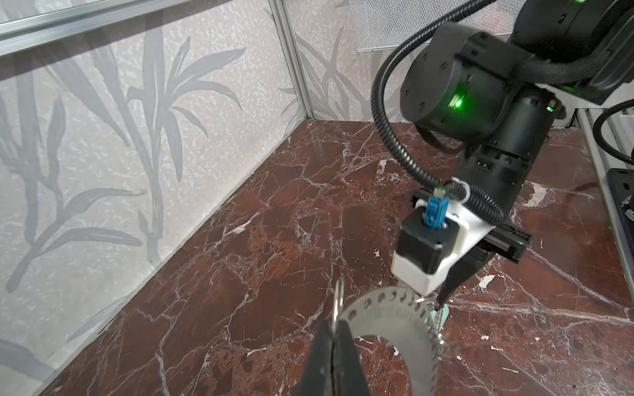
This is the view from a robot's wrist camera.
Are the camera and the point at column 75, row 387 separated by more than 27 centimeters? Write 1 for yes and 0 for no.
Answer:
1
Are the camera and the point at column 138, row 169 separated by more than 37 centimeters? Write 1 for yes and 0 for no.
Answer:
1
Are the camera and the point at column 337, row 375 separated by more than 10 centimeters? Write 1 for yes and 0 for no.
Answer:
0
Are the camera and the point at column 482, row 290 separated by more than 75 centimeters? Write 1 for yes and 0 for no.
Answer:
0
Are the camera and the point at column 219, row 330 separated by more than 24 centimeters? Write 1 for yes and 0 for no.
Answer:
1
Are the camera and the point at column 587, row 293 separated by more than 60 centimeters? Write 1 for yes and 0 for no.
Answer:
0
